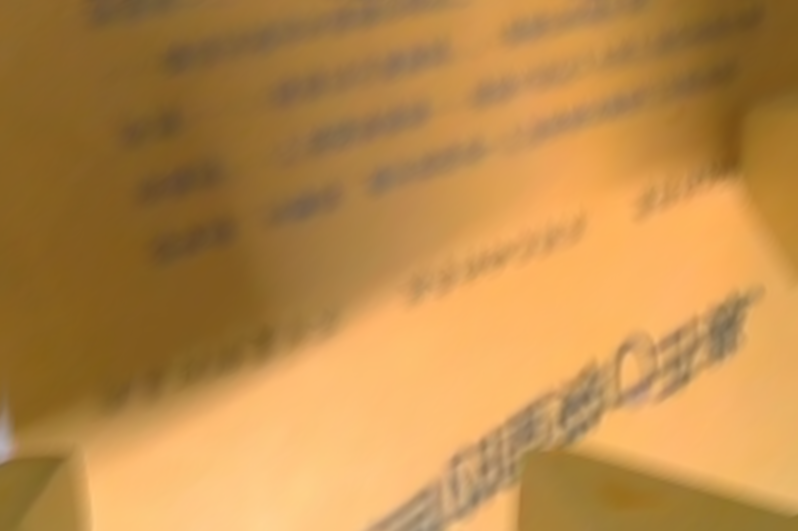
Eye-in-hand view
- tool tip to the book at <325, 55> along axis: 41 millimeters.
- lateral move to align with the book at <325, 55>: 3 millimeters to the right.
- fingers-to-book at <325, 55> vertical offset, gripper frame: 31 millimeters up.
